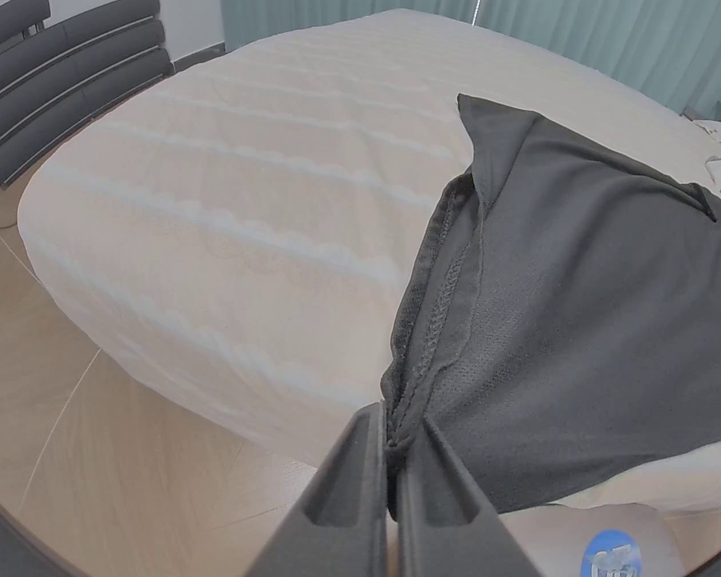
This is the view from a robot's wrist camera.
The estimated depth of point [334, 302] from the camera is 0.168 m.
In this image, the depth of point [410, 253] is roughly 0.186 m.
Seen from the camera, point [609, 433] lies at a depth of 0.114 m.
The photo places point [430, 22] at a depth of 0.779 m.
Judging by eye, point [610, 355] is 0.131 m from the camera.
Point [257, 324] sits 0.165 m from the camera.
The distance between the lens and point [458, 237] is 0.171 m.
